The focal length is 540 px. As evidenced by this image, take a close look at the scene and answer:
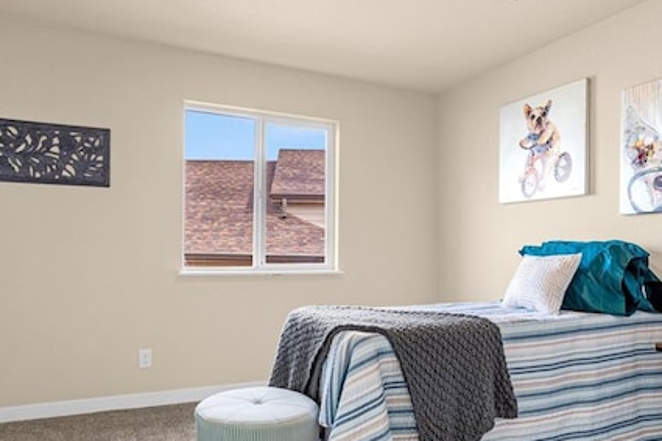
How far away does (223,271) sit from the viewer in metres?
3.89

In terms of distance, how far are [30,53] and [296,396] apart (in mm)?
2691

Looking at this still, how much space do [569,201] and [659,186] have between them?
0.62 m

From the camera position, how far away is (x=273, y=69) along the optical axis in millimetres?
4122

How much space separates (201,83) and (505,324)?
8.68ft

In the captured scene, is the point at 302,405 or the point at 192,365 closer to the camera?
the point at 302,405

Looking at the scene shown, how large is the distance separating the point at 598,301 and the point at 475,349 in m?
0.92

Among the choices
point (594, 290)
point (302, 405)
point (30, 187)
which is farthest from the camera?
point (30, 187)

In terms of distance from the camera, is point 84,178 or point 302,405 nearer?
point 302,405

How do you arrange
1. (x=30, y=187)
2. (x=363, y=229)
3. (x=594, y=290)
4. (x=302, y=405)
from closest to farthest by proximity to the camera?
(x=302, y=405)
(x=594, y=290)
(x=30, y=187)
(x=363, y=229)

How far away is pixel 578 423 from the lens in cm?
249

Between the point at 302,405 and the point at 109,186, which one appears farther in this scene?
the point at 109,186

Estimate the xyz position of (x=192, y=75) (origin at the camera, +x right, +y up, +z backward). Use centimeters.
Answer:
(-96, 99, -385)

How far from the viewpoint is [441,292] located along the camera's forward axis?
4597 millimetres

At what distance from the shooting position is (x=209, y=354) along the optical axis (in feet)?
12.4

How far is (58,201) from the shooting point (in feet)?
11.2

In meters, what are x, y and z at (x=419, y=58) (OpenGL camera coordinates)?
(0.63, 1.13, -3.93)

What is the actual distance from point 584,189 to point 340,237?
1806 millimetres

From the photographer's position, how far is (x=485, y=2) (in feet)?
10.2

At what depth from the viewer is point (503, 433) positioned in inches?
91.4

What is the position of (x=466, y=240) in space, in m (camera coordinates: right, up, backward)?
(1.09, -0.17, -4.34)

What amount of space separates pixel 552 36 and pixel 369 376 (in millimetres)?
2634

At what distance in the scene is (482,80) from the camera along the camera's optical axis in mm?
4251
